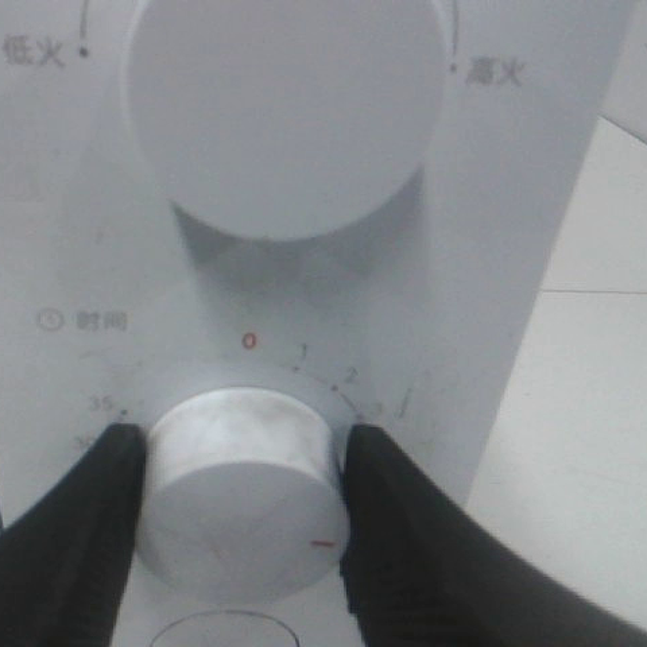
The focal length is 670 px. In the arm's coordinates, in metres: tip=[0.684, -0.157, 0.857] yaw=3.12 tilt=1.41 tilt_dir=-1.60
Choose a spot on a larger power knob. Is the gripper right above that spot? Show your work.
Larger power knob: pixel (282, 103)
Spot straight below the gripper: (243, 473)
Gap right in the picture ≈ -0.001 m
Gap up in the picture ≈ -0.015 m (as if seen from straight overhead; perspective puts the point's pixel above the landing spot)
Picture right, in the arm's axes = (cos(yaw), sin(yaw)) = (cos(3.12), sin(3.12)) = (-1.000, 0.022)
Picture up, in the arm's axes = (-sin(yaw), cos(yaw)) = (-0.022, -1.000)
Move = gap right × picture right + gap up × picture up = -0.001 × (-1.000, 0.022) + (-0.015) × (-0.022, -1.000) = (0.001, 0.015) m
Goal = tip + move = (0.684, -0.157) + (0.001, 0.015) = (0.685, -0.142) m
Distance to move = √(0.001² + 0.015²) = 0.015 m
Lined up (within 0.02 m)? 0.015 < 0.02, so yes
